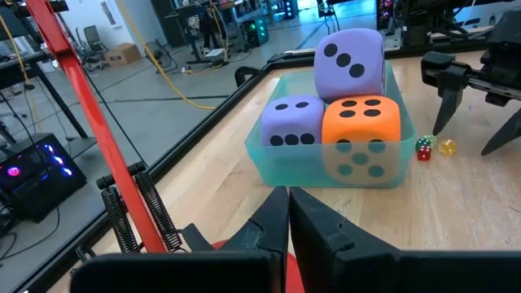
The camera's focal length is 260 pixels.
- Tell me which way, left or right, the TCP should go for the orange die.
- Right
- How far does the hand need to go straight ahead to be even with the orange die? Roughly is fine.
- 17 cm
